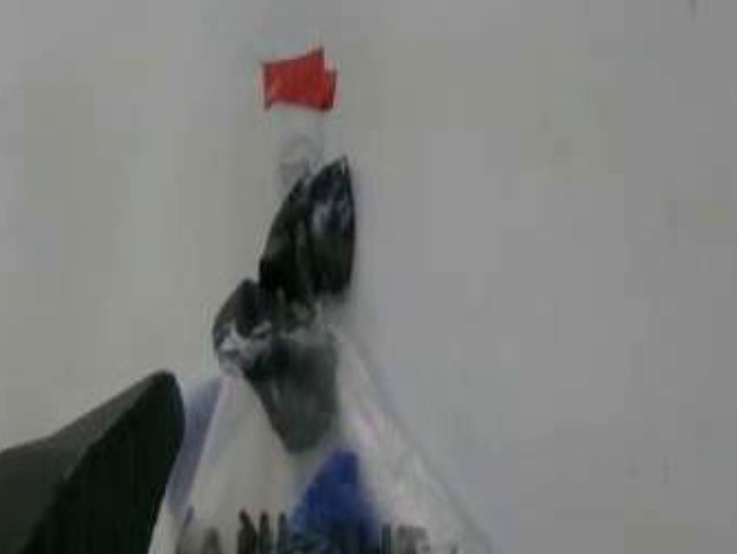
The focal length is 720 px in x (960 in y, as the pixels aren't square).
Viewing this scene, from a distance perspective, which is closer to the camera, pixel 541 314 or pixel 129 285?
pixel 541 314

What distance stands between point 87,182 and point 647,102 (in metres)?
0.443

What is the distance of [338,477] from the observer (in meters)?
0.477

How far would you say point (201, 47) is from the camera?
0.575 metres

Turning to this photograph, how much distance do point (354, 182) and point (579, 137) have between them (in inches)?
6.09

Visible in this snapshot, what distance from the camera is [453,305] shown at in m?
0.470

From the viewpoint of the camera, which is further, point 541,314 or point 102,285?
point 102,285

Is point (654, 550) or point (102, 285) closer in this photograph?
point (654, 550)

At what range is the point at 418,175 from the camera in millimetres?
489

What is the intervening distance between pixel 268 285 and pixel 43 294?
0.245 metres

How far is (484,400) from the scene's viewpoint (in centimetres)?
45.6

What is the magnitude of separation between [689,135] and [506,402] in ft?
0.526

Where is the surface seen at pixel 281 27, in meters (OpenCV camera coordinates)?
(-0.063, -0.135, 0.545)

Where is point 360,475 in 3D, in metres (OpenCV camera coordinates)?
(-0.005, 0.099, 0.471)

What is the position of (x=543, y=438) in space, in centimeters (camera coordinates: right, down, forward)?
(10.9, 7.5, 43.7)

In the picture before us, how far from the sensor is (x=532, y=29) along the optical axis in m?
0.462

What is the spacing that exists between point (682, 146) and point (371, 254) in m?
0.204

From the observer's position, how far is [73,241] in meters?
0.619

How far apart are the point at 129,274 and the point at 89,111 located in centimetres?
11.3

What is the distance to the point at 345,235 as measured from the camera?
19.73 inches

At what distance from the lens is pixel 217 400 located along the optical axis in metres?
0.532
